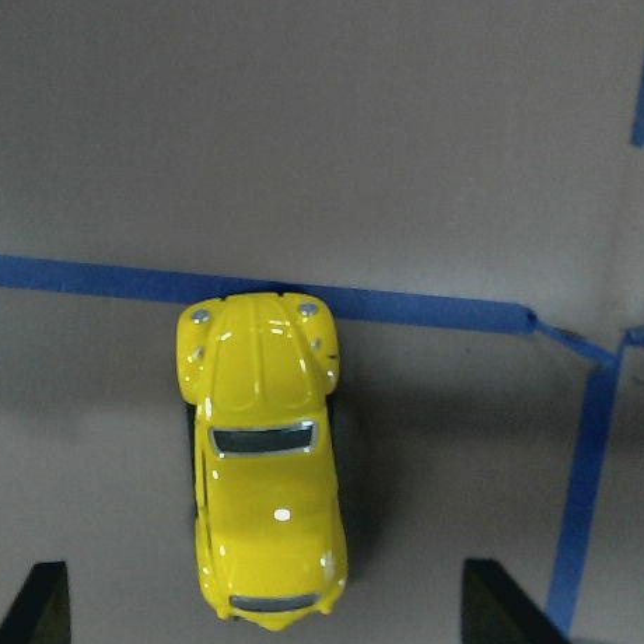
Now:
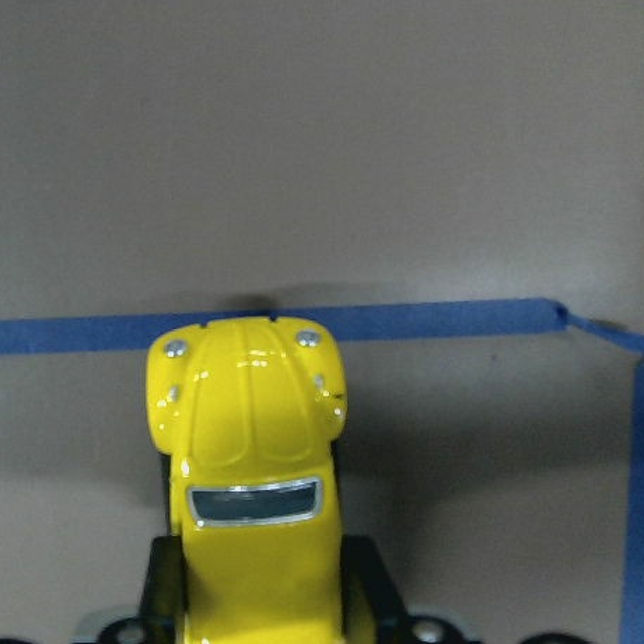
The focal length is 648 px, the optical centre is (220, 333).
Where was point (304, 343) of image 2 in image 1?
[305, 313]
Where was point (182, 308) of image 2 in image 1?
[201, 270]
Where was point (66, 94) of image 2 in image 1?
[126, 67]
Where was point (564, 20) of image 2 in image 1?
[567, 64]
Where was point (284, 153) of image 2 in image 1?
[310, 145]
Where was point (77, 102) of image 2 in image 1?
[135, 75]
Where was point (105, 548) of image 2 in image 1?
[103, 475]
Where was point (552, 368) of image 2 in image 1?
[517, 366]
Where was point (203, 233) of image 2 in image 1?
[229, 206]
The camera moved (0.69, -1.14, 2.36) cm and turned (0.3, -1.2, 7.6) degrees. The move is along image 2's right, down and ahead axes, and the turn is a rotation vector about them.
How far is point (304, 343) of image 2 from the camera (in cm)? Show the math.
Match in image 1: (305, 313)
Lens distortion: small
Corrected for the turn = (305, 313) rotated by (-0.3, 1.2, -7.6) degrees = (316, 304)
Disparity in y = 304 - 343 = -39 px
Pixels from centre = 304 - 333 = -29 px
Depth = (focal length * move down - pixels from centre * move ahead) / disparity = (648 * (-1.14) - (-29) * 2.36) / (-39) = (-738.72 - (-68.44)) / (-39) = -670.28 / (-39) = 17.2 cm
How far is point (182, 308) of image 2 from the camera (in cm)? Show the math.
Match in image 1: (201, 270)
Lens distortion: small
Corrected for the turn = (201, 270) rotated by (-0.3, 1.2, -7.6) degrees = (207, 276)
Disparity in y = 276 - 308 = -32 px
Pixels from centre = 276 - 333 = -57 px
Depth = (focal length * move down - pixels from centre * move ahead) / disparity = (648 * (-1.14) - (-57) * 2.36) / (-32) = (-738.72 - (-134.52)) / (-32) = -604.2 / (-32) = 18.9 cm
